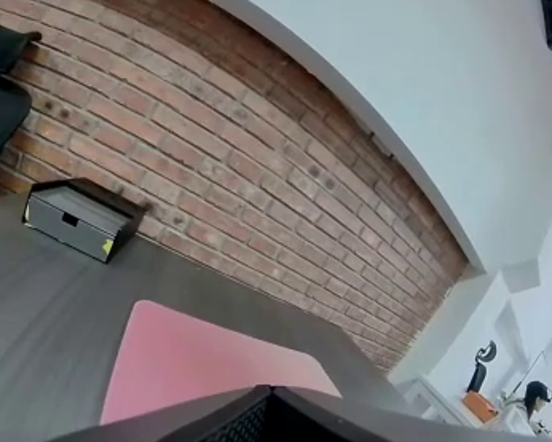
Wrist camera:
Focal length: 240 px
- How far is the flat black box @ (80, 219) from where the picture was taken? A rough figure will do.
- 15 inches
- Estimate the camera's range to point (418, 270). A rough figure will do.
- 42 inches
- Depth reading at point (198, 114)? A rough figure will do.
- 26 inches
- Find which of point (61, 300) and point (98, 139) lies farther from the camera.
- Point (98, 139)
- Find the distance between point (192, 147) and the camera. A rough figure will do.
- 26 inches
